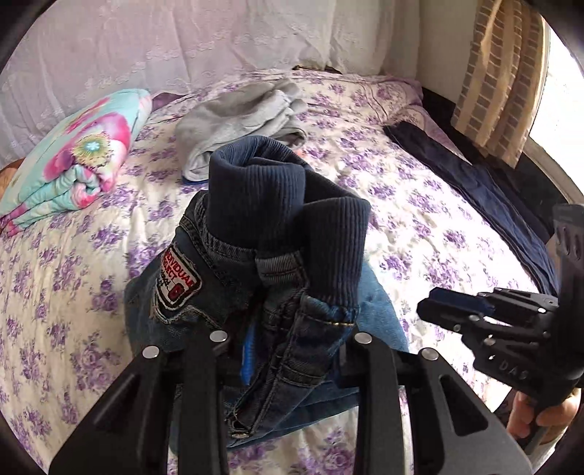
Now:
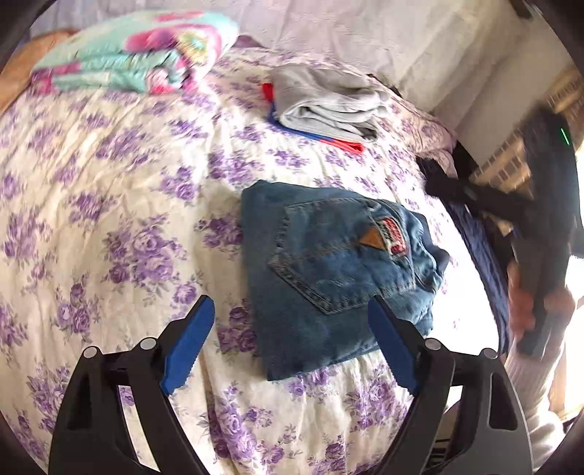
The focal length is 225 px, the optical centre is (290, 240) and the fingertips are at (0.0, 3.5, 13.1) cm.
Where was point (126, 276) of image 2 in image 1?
[84, 385]
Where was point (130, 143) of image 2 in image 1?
[70, 270]
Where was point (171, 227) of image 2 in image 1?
[103, 340]
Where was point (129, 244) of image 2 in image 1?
[81, 361]
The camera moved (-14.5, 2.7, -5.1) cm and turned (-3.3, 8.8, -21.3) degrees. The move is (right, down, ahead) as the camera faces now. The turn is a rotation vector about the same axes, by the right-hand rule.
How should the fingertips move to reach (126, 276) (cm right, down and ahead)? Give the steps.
In image 1: (84, 385)
Lens distortion: too large to triangulate
Depth by eye ≈ 13.9 cm
Right of the camera ≈ -12.7 cm
Down from the camera ≈ 2.8 cm
Offset = (right, down, depth) − fingertips = (-12.7, 2.8, 13.9) − (0.0, 3.5, 13.1) = (-12.7, -0.7, 0.8) cm
Between the fingers? no
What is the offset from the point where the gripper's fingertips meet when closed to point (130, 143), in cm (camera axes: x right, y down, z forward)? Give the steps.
In image 1: (70, 270)
Lens distortion: too large to triangulate
Depth by eye ≈ 20.3 cm
Right of the camera ≈ -19.4 cm
Down from the camera ≈ -11.7 cm
Offset = (right, down, depth) − fingertips = (-19.4, -11.7, 20.3) − (0.0, 3.5, 13.1) = (-19.4, -15.2, 7.2) cm
Between the fingers? no
